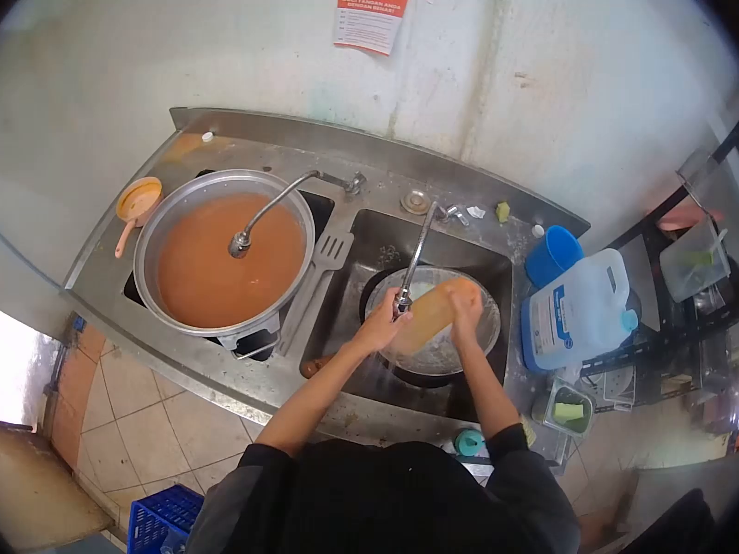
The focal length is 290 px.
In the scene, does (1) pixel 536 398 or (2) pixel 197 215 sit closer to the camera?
(1) pixel 536 398

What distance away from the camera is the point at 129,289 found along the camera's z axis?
1.707 ft

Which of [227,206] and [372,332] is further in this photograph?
[227,206]

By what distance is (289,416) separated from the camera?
13.81 inches

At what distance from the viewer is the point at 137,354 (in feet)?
1.505

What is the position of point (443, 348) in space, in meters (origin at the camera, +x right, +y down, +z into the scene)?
(0.222, 0.214, 0.816)

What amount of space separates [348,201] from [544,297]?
0.547 metres

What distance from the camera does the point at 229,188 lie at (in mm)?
726

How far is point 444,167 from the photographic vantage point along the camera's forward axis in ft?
2.713

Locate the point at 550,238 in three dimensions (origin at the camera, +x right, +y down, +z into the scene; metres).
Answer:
(0.460, -0.097, 0.611)

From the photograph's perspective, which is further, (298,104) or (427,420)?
(298,104)

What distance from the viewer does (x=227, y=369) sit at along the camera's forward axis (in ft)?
1.658

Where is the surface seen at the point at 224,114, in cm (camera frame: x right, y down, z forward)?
(-46.2, -53.1, 72.2)

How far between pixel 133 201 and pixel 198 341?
0.514 meters

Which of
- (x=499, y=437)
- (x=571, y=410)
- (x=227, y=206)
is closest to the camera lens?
(x=499, y=437)

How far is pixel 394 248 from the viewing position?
2.890 ft

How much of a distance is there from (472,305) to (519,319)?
206 mm

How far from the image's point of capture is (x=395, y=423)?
51.1cm

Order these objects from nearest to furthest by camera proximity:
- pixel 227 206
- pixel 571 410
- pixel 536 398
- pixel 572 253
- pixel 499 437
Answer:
pixel 499 437
pixel 571 410
pixel 536 398
pixel 572 253
pixel 227 206

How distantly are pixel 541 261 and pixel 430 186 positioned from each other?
40.5 centimetres

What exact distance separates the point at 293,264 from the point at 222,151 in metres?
0.440

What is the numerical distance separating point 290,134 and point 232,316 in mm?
584

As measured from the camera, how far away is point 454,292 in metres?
0.527
